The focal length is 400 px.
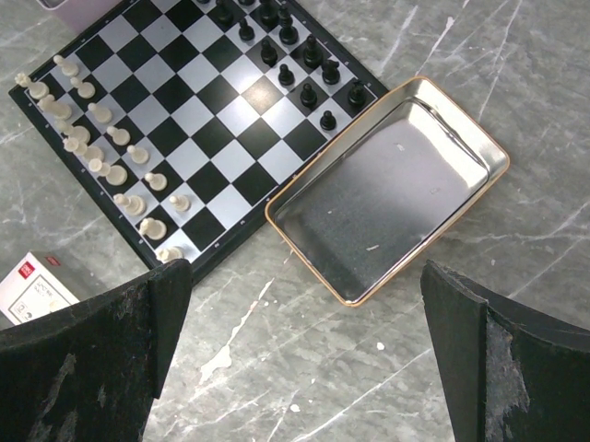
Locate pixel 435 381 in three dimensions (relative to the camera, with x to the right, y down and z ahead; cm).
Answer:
(12.6, 14.4, 35.0)

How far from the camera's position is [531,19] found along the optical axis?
395mm

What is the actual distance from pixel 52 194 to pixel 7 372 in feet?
1.347

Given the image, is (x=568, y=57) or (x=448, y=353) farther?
(x=568, y=57)

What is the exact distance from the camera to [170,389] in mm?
375

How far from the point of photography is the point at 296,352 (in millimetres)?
368

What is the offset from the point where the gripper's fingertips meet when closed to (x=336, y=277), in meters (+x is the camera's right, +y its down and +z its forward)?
(0.035, 0.035, 0.223)

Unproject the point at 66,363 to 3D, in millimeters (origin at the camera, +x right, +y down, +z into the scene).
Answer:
(-44, 28, 80)

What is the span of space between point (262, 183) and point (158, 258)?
4.62 inches

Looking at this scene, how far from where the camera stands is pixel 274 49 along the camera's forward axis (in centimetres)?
39.4

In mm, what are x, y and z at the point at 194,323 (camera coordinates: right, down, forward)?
(-93, 97, 382)

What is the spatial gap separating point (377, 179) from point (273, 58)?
0.157m

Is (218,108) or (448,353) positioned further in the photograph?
(218,108)

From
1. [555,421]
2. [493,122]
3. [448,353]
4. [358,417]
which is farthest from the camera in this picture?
[493,122]

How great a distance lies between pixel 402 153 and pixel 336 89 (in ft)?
0.292

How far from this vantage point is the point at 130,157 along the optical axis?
39.8 centimetres

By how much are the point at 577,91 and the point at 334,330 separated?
336mm

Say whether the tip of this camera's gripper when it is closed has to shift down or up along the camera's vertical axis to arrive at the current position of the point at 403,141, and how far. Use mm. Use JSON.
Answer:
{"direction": "up", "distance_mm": 96}

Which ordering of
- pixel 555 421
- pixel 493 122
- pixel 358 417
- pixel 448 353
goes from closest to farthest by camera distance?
pixel 555 421 < pixel 448 353 < pixel 358 417 < pixel 493 122

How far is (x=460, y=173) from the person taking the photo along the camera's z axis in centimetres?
37.2

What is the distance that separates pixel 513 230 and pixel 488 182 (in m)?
0.064

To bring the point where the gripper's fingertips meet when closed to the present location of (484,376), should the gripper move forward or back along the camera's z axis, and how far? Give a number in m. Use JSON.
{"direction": "back", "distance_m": 0.060}

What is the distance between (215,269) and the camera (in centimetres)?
38.9

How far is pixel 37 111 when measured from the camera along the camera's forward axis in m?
0.419

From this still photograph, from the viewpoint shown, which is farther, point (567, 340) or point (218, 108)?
point (218, 108)

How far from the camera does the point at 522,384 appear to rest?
0.237 ft

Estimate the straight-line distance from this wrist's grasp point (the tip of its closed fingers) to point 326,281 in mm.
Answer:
191
